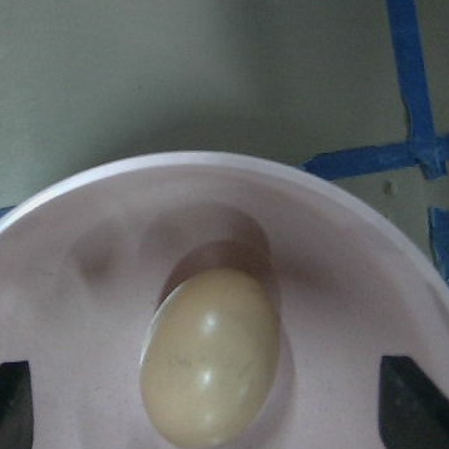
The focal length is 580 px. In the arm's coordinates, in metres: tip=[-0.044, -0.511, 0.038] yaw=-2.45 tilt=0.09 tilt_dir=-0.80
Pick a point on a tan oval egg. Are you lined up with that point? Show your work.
Tan oval egg: at (210, 356)
Spot straight below the gripper: (197, 353)
Error right in the picture ≈ 0.004 m
Error up in the picture ≈ -0.002 m
Picture right, in the arm's axes = (cos(yaw), sin(yaw)) = (cos(-2.45), sin(-2.45)) = (-0.770, -0.638)
Picture up, in the arm's axes = (-sin(yaw), cos(yaw)) = (0.638, -0.770)
Move = error right · picture right + error up · picture up = 0.004 · (-0.770, -0.638) + (-0.002) · (0.638, -0.770) = (-0.004, -0.001) m
New position = tip + move = (-0.044, -0.511) + (-0.004, -0.001) = (-0.048, -0.512) m
Length of the move = √((-0.004)² + (-0.001)²) = 0.004 m
Lined up (within 0.02 m)? 0.004 < 0.02, so yes
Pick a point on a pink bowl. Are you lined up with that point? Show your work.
Pink bowl: at (59, 287)
Spot straight below the gripper: (197, 353)
Error right in the picture ≈ -0.046 m
Error up in the picture ≈ 0.016 m
Picture right, in the arm's axes = (cos(yaw), sin(yaw)) = (cos(-2.45), sin(-2.45)) = (-0.770, -0.638)
Picture up, in the arm's axes = (-sin(yaw), cos(yaw)) = (0.638, -0.770)
Move = error right · picture right + error up · picture up = -0.046 · (-0.770, -0.638) + 0.016 · (0.638, -0.770) = (0.046, 0.017) m
New position = tip + move = (-0.044, -0.511) + (0.046, 0.017) = (0.002, -0.494) m
Length of the move = √(0.046² + 0.017²) = 0.049 m
Lined up (within 0.02 m)? 0.049 ≥ 0.02, so no
